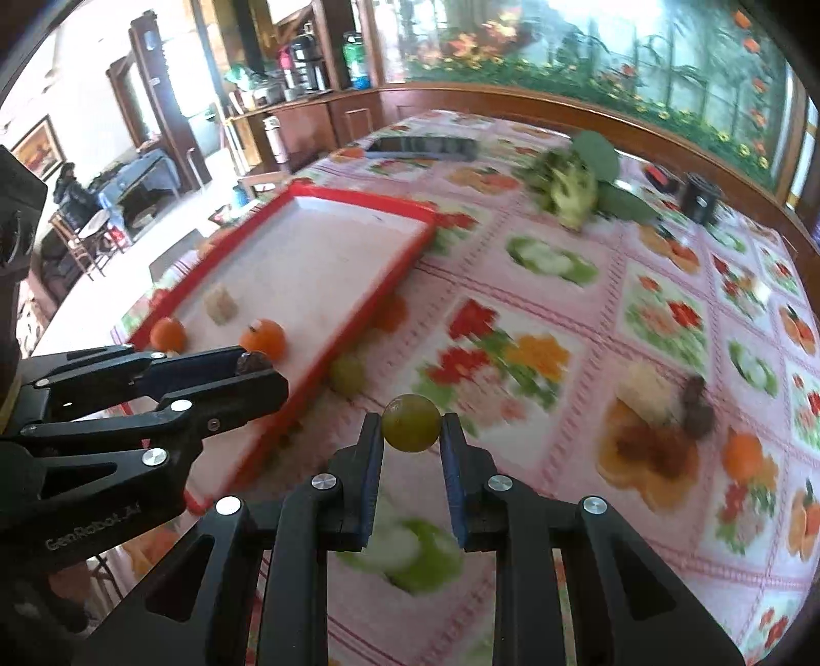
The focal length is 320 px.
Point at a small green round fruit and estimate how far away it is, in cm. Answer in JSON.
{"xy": [411, 419], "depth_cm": 11.3}
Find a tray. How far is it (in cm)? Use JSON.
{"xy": [314, 262], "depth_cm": 27.8}
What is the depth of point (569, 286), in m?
0.229
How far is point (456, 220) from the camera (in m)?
0.297
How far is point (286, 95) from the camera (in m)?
1.167
